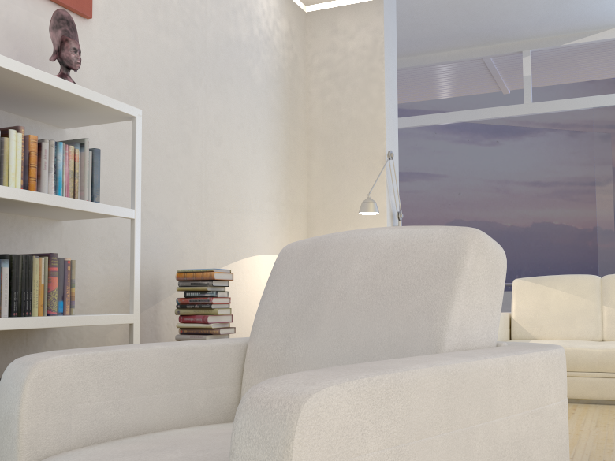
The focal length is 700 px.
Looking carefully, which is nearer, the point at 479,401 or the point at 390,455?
the point at 390,455

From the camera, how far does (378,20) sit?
585 cm

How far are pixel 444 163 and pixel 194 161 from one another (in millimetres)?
9145

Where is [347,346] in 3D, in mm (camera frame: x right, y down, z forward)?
(90, 261, 1567)

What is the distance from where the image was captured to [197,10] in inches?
179

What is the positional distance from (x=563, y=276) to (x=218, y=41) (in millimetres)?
3019

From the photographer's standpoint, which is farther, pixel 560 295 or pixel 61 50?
pixel 560 295

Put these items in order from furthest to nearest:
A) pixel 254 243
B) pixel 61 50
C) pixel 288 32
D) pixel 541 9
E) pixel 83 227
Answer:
pixel 541 9 → pixel 288 32 → pixel 254 243 → pixel 83 227 → pixel 61 50

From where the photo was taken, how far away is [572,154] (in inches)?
540

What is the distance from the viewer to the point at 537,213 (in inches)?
527

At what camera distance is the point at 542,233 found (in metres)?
13.4

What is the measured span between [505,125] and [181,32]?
1013 cm

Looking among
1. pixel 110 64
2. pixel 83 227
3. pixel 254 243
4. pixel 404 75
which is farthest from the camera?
pixel 404 75

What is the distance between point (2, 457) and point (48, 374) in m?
0.19

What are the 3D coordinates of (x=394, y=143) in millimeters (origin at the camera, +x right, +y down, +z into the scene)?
(742, -737, 5948)

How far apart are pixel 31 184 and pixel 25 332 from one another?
2.60 ft

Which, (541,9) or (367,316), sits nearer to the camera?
(367,316)

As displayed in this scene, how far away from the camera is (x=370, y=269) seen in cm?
163

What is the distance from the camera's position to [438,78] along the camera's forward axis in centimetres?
894

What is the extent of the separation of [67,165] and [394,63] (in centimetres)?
379

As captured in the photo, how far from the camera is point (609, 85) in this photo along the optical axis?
1463 cm

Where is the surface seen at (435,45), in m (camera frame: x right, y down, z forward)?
(1.47, -2.12, 8.02)

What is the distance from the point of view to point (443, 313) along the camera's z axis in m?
1.44
